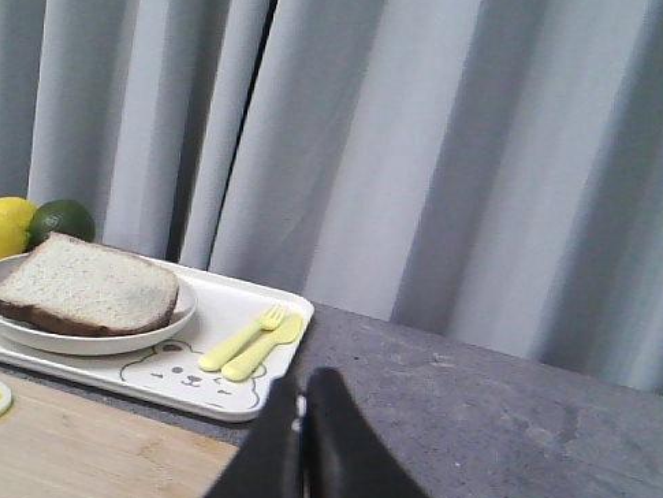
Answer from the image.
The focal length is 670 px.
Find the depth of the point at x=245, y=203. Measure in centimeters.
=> 77 cm
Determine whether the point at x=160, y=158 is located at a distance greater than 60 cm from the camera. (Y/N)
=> Y
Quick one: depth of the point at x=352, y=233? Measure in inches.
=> 31 in
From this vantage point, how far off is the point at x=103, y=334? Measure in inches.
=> 21 in
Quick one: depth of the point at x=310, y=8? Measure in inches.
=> 28 in
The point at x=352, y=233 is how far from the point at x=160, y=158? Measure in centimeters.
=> 24 cm
